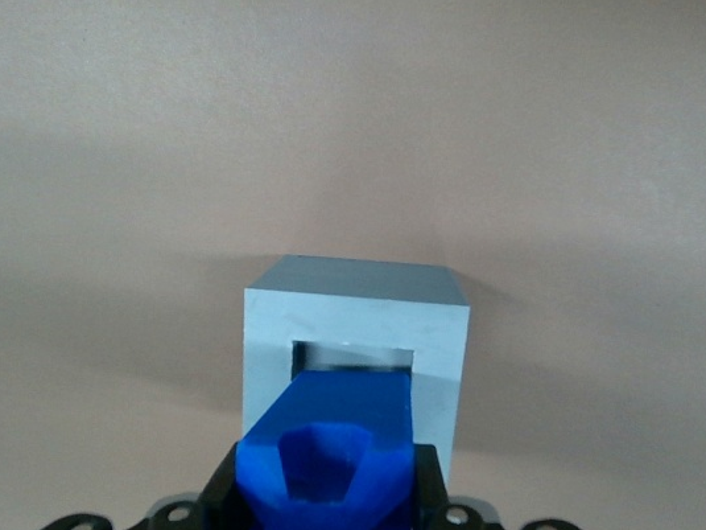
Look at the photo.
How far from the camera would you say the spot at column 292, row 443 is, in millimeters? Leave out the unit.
135
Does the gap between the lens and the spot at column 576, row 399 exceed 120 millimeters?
Yes.
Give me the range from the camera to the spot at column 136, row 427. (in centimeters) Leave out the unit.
30.9
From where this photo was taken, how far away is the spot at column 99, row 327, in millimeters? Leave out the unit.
297
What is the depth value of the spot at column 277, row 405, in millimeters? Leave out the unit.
158
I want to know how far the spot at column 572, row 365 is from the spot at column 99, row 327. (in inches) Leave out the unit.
10.7
